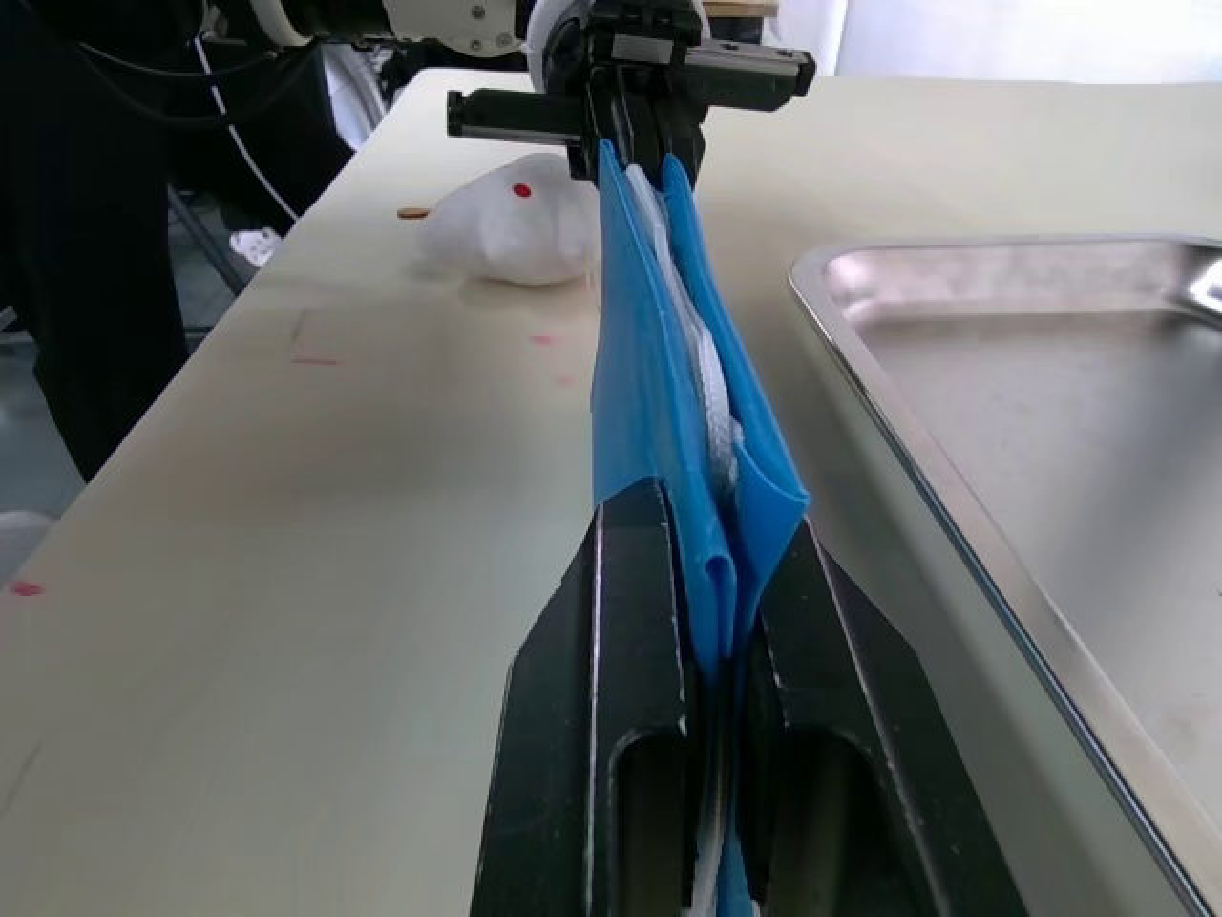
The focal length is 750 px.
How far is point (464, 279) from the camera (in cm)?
31.6
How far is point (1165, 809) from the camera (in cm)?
11.3
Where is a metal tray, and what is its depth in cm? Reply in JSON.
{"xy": [1037, 377], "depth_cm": 26.5}
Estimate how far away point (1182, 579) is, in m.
0.19
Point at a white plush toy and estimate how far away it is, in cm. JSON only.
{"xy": [520, 224], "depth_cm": 29.4}
